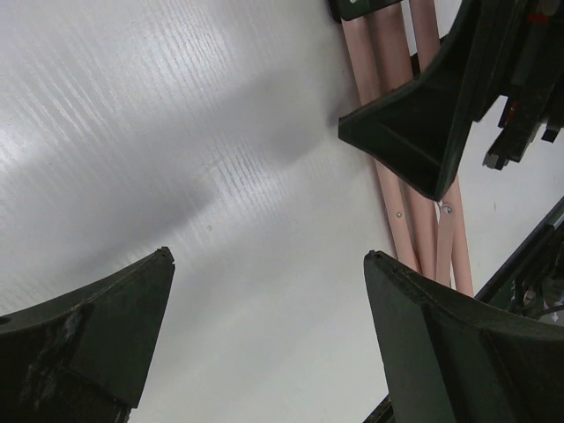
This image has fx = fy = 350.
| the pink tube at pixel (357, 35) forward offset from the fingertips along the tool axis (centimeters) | 14.0 |
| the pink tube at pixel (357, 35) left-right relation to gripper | right |
